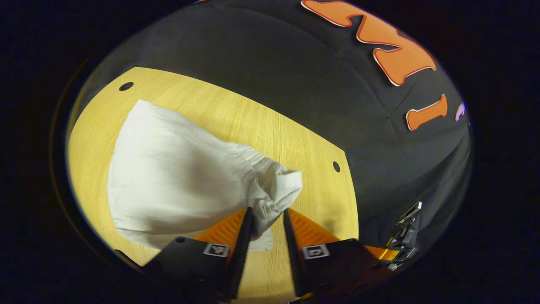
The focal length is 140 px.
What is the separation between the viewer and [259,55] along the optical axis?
237 mm
